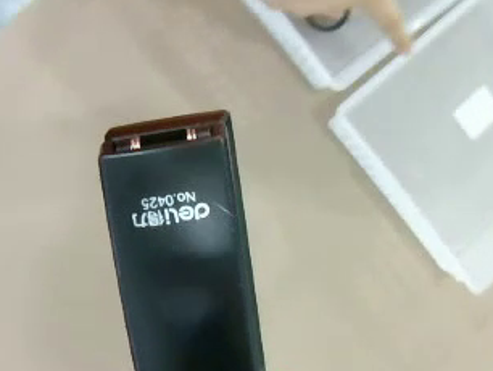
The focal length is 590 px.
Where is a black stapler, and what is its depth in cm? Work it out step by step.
Pixel: (186, 341)
Edges: (133, 359), (260, 339)
Size in the image = sqrt((260 - 133)^2 + (359 - 339)^2) = 129 px
Physical size: about 2.6 cm
Depth = focal length * physical size / size in the image = 590 * 2.6 / 129 = 11.9 cm
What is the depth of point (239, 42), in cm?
52.8
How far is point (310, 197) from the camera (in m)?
0.548
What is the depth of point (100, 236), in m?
0.541
